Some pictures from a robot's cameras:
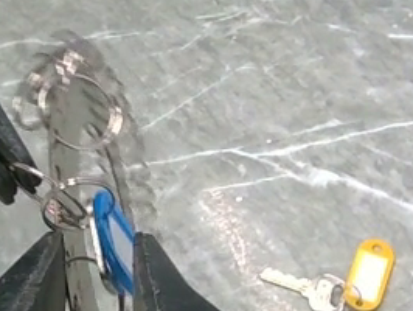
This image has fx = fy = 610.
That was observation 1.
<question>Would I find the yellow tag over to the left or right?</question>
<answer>right</answer>
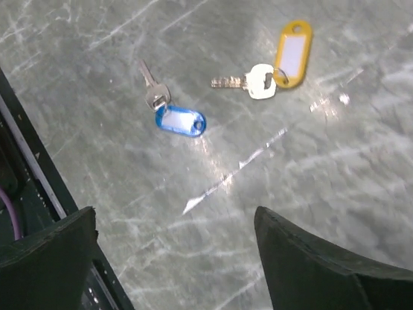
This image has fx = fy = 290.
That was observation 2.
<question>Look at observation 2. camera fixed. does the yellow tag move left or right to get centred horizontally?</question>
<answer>left</answer>
